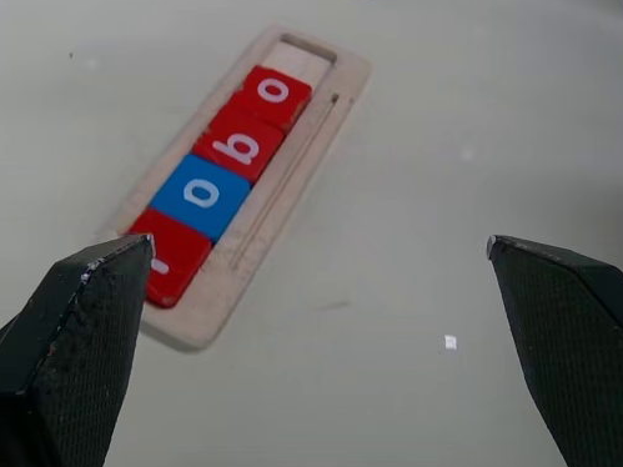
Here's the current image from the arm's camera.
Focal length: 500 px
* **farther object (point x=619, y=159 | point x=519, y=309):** Point x=619, y=159
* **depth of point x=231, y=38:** 24.4 cm
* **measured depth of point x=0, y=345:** 6.0 cm
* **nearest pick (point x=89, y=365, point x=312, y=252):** Point x=89, y=365
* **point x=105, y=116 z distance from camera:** 20.9 cm
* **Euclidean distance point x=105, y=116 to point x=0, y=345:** 17.0 cm
